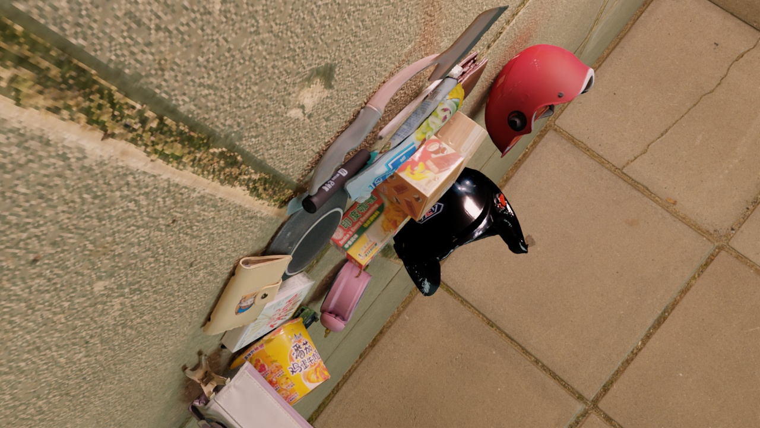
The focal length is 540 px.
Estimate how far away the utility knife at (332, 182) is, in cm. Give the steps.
Opposite edges: (289, 214), (375, 152)
Physical size across the line of sight ≈ 13.3 cm
Size in the image = √((375 - 289)² + (214 - 152)²) = 106 px
Distance = focal length · physical size / size in the image = 540 · 13.3 / 106 = 67.8 cm
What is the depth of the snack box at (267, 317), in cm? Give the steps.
Opposite edges: (229, 351), (310, 278)
Physical size across the line of sight ≈ 16.0 cm
Size in the image = √((310 - 229)² + (351 - 278)²) = 109 px
Distance = focal length · physical size / size in the image = 540 · 16.0 / 109 = 79.3 cm
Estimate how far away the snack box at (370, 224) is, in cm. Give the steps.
Opposite edges: (395, 203), (346, 257)
Physical size across the line of sight ≈ 11.2 cm
Size in the image = √((395 - 346)² + (257 - 203)²) = 73 px
Distance = focal length · physical size / size in the image = 540 · 11.2 / 73 = 82.8 cm
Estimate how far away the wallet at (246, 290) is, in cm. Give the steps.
Opposite edges: (203, 332), (291, 256)
Physical size across the line of sight ≈ 14.0 cm
Size in the image = √((291 - 203)² + (332 - 256)²) = 116 px
Distance = focal length · physical size / size in the image = 540 · 14.0 / 116 = 65.2 cm
